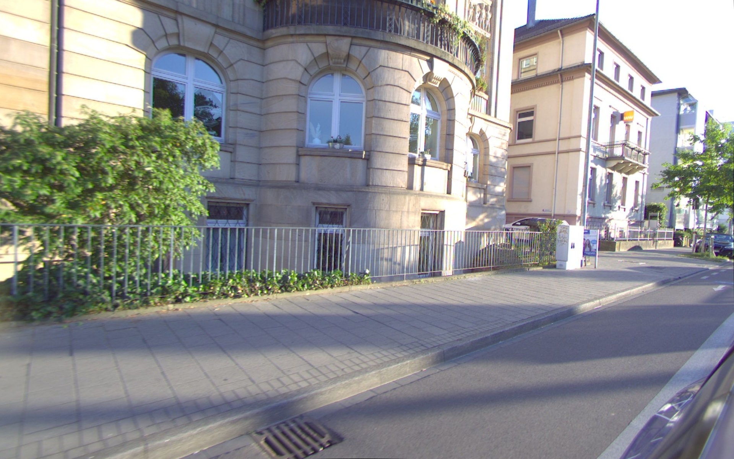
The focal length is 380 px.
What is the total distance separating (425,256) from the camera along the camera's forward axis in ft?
35.6

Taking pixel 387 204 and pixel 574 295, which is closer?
pixel 574 295

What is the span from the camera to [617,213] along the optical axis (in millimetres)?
25619

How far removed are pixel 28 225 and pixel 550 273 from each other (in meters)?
10.8

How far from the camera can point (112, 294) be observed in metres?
4.73

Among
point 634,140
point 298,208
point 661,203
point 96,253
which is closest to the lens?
point 96,253

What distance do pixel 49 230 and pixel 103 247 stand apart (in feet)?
1.97

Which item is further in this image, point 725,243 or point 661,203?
point 661,203

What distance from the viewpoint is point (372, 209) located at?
359 inches

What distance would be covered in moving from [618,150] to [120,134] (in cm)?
2892

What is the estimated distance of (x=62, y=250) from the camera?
511cm

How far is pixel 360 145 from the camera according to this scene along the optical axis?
31.2 ft

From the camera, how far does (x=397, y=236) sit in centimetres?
931

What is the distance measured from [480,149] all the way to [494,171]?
3.56 feet

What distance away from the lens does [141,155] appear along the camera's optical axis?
468 centimetres

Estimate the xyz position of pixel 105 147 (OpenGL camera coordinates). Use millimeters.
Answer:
(-3003, 873, -4443)

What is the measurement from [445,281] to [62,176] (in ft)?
21.9

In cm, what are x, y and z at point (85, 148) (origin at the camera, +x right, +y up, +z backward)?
(-322, 85, -443)

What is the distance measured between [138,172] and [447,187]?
7.74m

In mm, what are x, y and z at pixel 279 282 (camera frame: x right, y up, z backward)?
(-1305, -871, -5993)

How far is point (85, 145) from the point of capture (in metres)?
4.43

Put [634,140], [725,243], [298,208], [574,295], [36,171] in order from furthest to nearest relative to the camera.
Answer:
[634,140], [725,243], [298,208], [574,295], [36,171]

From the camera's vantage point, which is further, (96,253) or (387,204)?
(387,204)
